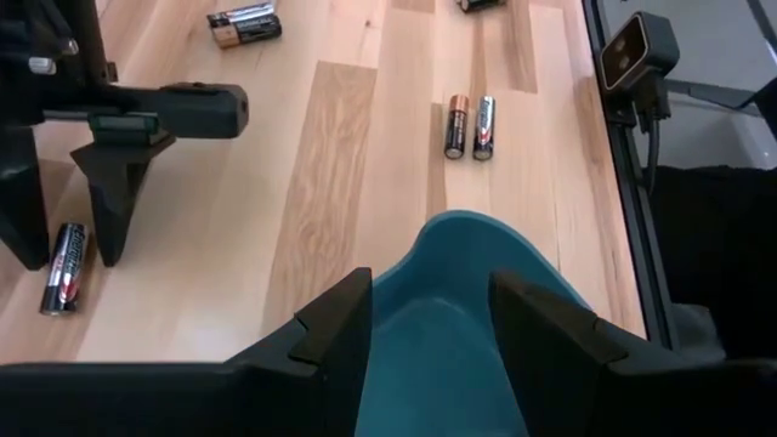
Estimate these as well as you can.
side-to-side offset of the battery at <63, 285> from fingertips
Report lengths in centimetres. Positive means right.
-18.8
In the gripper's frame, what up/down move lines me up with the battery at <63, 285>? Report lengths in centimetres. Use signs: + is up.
-4.8
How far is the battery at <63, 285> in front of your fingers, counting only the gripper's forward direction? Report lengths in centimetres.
8.9
